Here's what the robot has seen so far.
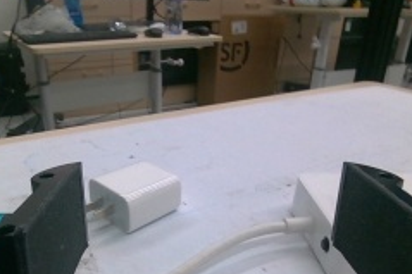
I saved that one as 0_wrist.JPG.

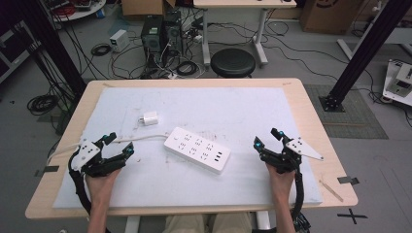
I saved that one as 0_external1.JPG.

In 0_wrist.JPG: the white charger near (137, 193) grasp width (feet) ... 0.2
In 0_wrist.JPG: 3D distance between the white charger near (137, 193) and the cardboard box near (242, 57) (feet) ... 8.5
